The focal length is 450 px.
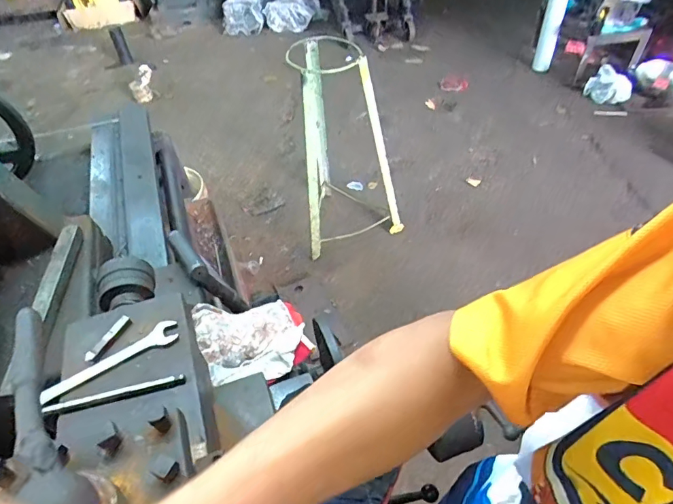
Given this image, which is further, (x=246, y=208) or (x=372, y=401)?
(x=246, y=208)

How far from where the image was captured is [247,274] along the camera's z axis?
6.074 ft

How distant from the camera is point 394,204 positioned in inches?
77.31

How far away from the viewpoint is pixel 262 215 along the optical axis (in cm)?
213.3

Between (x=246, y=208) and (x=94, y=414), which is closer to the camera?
(x=94, y=414)

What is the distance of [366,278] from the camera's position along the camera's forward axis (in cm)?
199.4

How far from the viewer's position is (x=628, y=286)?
236mm

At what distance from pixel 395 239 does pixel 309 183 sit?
1.694 feet

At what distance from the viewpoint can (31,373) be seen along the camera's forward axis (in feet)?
1.070

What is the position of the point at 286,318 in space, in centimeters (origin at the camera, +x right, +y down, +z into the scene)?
(-7.6, 10.1, 68.9)

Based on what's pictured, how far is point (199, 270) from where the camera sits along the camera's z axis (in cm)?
73.7

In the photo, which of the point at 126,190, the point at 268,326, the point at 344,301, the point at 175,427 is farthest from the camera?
the point at 344,301

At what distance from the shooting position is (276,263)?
6.351ft

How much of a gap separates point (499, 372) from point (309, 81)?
138.2 cm

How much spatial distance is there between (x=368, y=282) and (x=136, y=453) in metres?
1.683

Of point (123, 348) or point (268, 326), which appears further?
point (268, 326)

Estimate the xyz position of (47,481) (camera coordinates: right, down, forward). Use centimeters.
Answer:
(-17.5, 13.9, 27.5)

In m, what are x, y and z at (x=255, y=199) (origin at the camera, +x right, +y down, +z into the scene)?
(-0.385, -0.250, 2.153)

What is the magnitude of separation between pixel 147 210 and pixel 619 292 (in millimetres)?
893

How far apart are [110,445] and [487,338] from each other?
0.936ft

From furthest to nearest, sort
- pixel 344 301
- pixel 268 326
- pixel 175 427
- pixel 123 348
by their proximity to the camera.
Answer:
pixel 344 301 → pixel 268 326 → pixel 123 348 → pixel 175 427

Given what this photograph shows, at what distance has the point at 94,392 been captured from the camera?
46.7cm

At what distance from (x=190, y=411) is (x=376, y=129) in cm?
141.9
